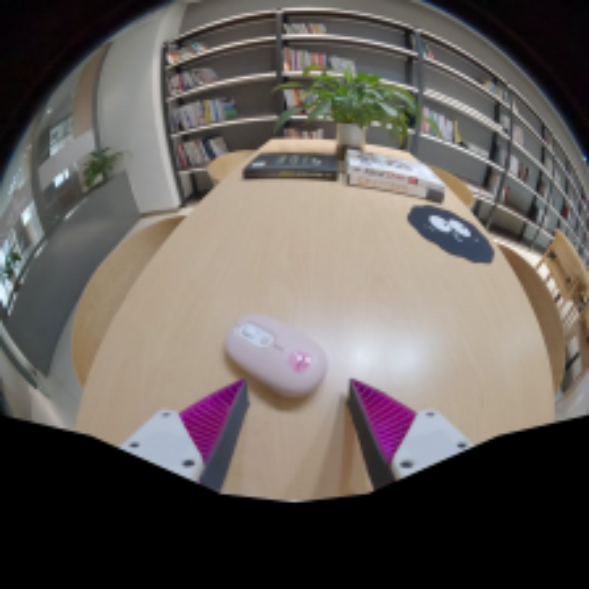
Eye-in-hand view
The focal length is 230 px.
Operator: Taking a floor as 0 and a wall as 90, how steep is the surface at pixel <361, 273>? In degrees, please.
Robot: 0
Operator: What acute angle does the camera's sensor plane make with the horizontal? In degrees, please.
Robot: 41
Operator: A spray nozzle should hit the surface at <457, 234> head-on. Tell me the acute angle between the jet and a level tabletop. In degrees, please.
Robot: 89
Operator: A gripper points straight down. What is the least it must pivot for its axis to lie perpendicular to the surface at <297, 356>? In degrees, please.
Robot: 2
